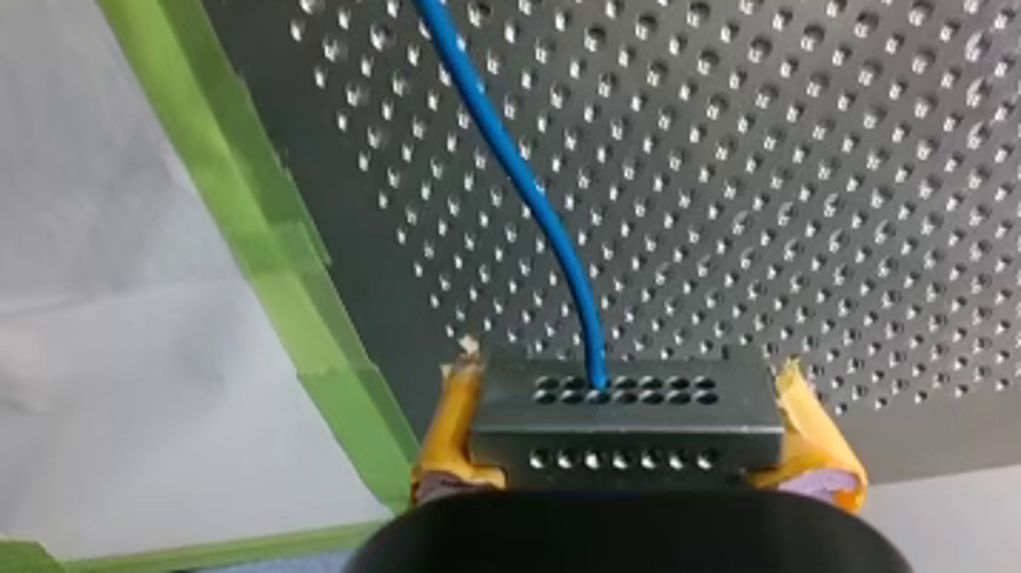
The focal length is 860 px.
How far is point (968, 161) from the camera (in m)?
0.360
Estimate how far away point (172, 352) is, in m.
0.445
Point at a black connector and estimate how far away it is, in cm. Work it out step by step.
Pixel: (628, 409)
Edges: (474, 417), (780, 417)
Span in the image = 780 - 474 = 306 px
True span ≈ 4.0 cm
Depth = focal length × true span / span in the image = 860 × 4.0 / 306 = 11.2 cm
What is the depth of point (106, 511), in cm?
53.3
